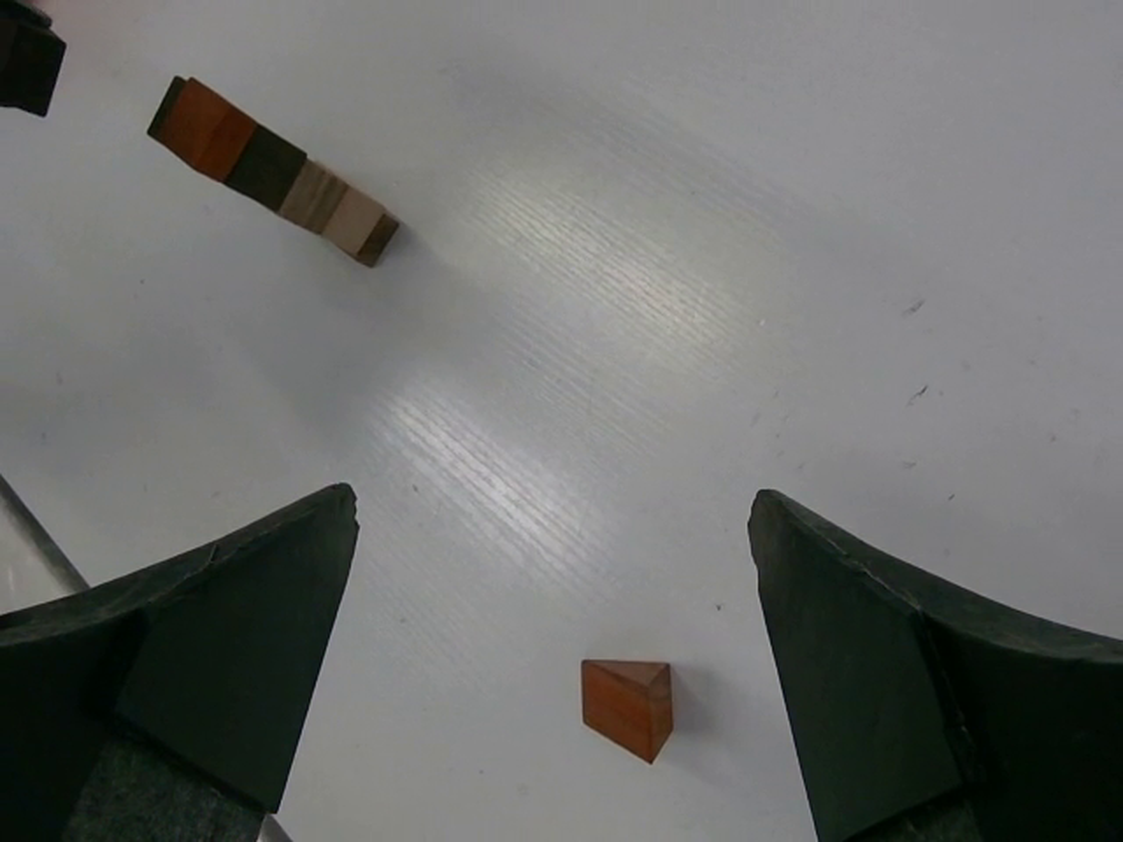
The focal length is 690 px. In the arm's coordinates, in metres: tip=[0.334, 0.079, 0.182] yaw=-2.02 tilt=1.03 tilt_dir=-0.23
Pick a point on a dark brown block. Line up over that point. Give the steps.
Dark brown block: at (267, 171)
Going straight down, the gripper lands at: (698, 500)
Offset right in the image ≈ -0.164 m
Offset up in the image ≈ 0.141 m
Image right, in the arm's axes = (cos(yaw), sin(yaw)) = (cos(-2.02), sin(-2.02)) = (-0.434, -0.901)
Image up, in the arm's axes = (-sin(yaw), cos(yaw)) = (0.901, -0.434)
Move = offset right · image right + offset up · image up = -0.164 · (-0.434, -0.901) + 0.141 · (0.901, -0.434) = (0.198, 0.087) m
Target = tip + move = (0.334, 0.079) + (0.198, 0.087) = (0.532, 0.166) m
Distance to move = √(0.198² + 0.087²) = 0.216 m
Lined up before the move (within 0.02 m)? 0.216 ≥ 0.02, so no
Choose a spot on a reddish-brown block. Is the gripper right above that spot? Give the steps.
Reddish-brown block: at (625, 693)
Going straight down, the gripper lands at: (698, 500)
Offset right in the image ≈ -0.027 m
Offset up in the image ≈ -0.080 m
Image right, in the arm's axes = (cos(yaw), sin(yaw)) = (cos(-2.02), sin(-2.02)) = (-0.434, -0.901)
Image up, in the arm's axes = (-sin(yaw), cos(yaw)) = (0.901, -0.434)
Move = offset right · image right + offset up · image up = -0.027 · (-0.434, -0.901) + (-0.080) · (0.901, -0.434) = (-0.060, 0.059) m
Target = tip + move = (0.334, 0.079) + (-0.060, 0.059) = (0.274, 0.138) m
Distance to move = √((-0.060)² + 0.059²) = 0.084 m
Lined up (within 0.02 m)? 0.084 ≥ 0.02, so no
